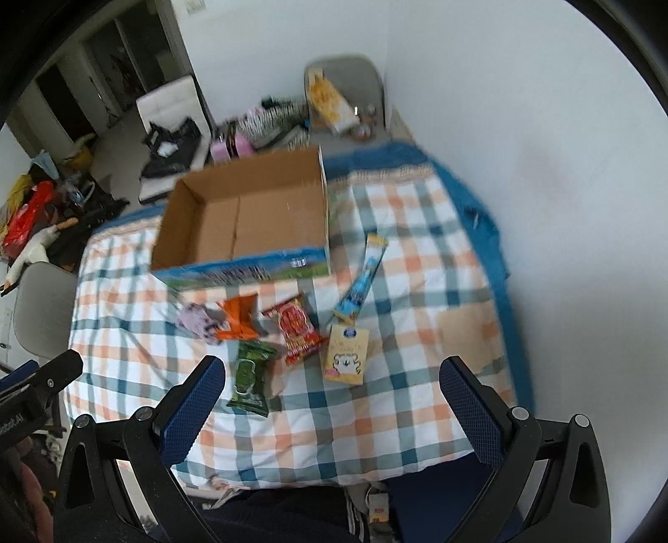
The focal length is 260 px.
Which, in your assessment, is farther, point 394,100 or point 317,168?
point 394,100

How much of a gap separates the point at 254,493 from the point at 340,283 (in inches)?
16.61

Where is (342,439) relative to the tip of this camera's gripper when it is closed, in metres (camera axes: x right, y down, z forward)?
(0.018, 0.222, 0.243)

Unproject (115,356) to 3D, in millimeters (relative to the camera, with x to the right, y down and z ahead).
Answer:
(-479, 160, 405)

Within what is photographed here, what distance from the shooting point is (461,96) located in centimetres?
47.5

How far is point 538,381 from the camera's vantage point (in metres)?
0.364

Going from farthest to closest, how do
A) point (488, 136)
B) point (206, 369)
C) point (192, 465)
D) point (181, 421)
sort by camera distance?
point (488, 136) > point (192, 465) > point (206, 369) > point (181, 421)

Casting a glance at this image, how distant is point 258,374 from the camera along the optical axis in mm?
388

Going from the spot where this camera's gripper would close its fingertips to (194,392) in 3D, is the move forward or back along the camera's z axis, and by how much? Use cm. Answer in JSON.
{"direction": "back", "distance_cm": 4.8}

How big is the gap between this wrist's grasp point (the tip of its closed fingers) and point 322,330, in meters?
0.317

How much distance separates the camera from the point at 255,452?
1.164 ft

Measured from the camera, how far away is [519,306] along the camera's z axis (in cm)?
43.7

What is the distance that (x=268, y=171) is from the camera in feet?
1.675

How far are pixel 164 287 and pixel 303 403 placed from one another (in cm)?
37.7

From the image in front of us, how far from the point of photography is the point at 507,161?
395 mm

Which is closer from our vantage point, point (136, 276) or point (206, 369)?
point (206, 369)

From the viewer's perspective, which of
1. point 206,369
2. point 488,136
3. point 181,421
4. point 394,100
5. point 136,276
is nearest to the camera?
point 181,421

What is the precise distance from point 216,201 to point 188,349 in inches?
13.86

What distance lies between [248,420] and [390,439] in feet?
0.794

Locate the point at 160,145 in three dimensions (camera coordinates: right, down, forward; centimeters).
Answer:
(-94.8, -77.0, 104.3)

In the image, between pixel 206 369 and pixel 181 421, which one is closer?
pixel 181 421

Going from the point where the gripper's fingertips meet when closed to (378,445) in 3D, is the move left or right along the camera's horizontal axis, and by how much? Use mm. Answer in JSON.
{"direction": "right", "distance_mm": 78}

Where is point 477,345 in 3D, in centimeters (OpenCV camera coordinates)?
(27.3, 11.4, 41.6)

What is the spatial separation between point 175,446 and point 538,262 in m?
0.543

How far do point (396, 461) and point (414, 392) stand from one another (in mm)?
130

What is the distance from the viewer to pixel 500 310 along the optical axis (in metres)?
0.426

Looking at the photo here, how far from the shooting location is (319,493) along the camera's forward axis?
34.7 cm
